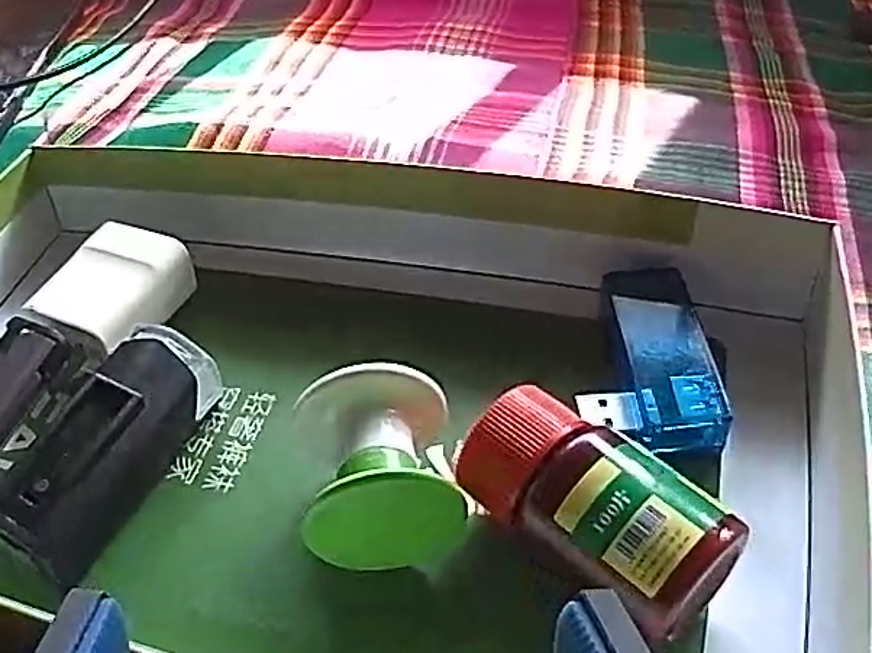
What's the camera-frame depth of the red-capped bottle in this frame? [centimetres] approximately 15.9 cm
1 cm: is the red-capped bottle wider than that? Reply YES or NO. YES
